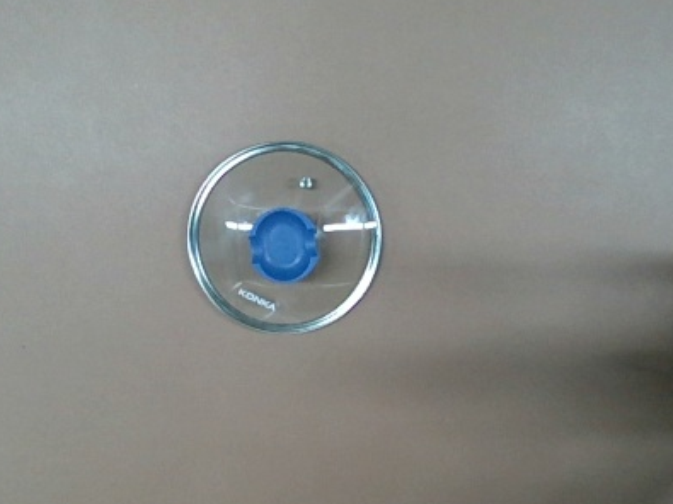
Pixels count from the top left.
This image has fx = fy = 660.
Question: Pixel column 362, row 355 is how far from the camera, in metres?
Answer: The depth is 0.617 m.

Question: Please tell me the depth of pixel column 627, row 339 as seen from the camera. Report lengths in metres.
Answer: Approximately 0.632 m.

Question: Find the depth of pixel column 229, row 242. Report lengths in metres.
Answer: I'd say 0.597 m.

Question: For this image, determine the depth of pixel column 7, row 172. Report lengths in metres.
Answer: Maybe 0.577 m.

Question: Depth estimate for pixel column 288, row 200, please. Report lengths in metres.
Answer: Approximately 0.597 m.

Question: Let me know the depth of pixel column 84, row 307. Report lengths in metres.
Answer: Approximately 0.594 m.

